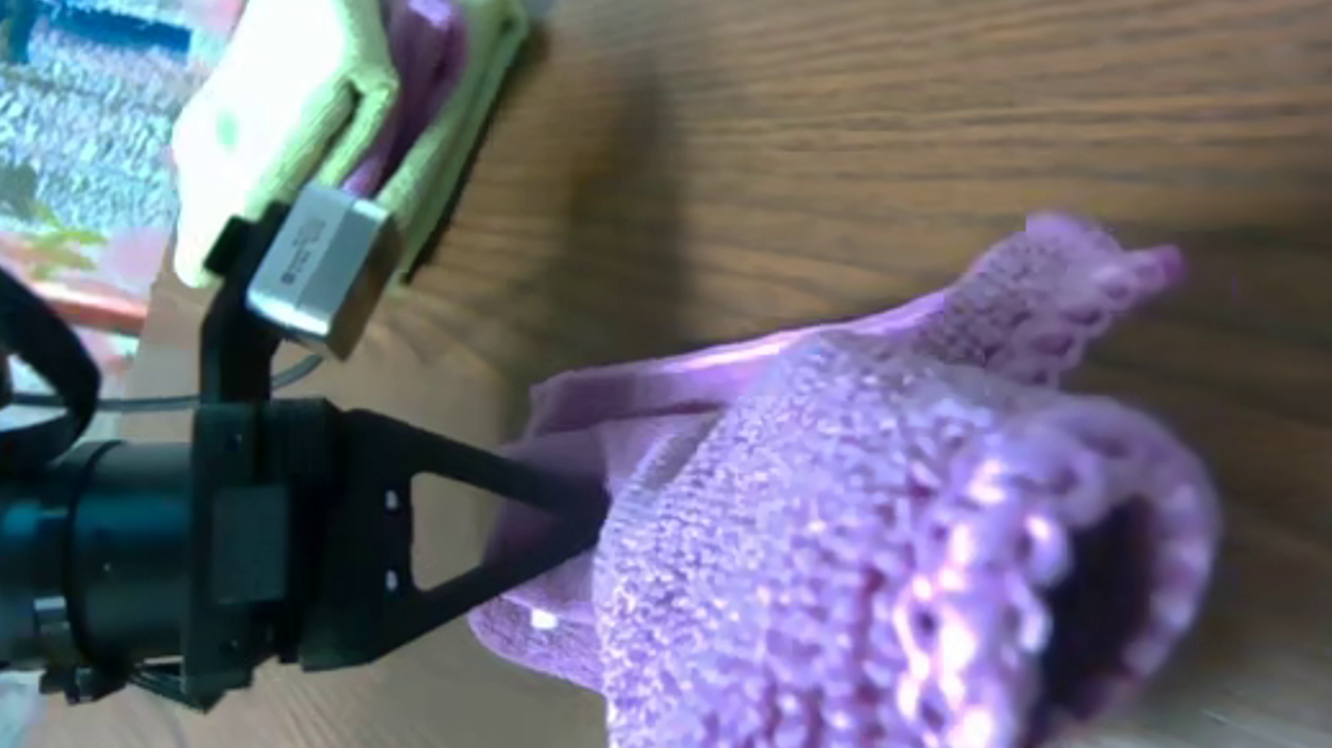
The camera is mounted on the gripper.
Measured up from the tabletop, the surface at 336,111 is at 2.5 inches.
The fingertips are 4.1 inches off the tabletop.
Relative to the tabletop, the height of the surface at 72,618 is 5.0 inches.
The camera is 7.1 inches above the tabletop.
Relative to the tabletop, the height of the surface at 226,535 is 4.3 inches.
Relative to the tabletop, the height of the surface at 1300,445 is 0.0 inches.
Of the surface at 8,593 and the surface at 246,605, the surface at 8,593 is higher.
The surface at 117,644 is 4.6 inches above the tabletop.
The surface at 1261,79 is 0.0 inches above the tabletop.
